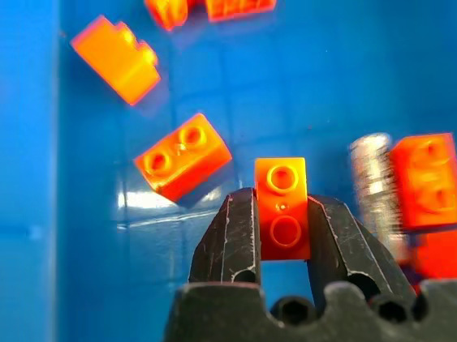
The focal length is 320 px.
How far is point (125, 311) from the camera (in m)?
0.117
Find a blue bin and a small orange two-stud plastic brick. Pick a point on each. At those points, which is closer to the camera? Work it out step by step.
Blue bin: pixel (305, 77), depth ≈ 14.0 cm
Small orange two-stud plastic brick: pixel (174, 172), depth ≈ 10.8 cm
Comparison: 10.8 < 14.0
Answer: small orange two-stud plastic brick
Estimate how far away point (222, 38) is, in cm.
14.7
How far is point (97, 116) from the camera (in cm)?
13.8
